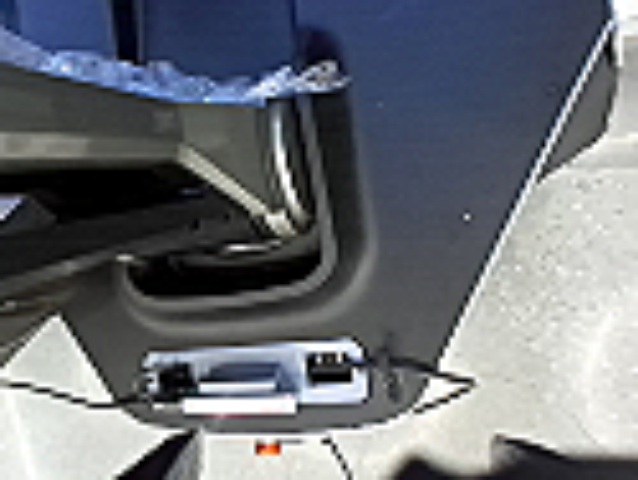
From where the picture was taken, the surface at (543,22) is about 35 cm away.
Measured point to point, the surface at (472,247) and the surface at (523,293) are 36 cm apart.
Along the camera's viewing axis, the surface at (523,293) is 67 cm out.
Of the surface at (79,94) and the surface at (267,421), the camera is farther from the surface at (267,421).
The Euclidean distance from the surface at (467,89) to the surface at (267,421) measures 32 cm.
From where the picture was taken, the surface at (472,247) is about 36 cm away.
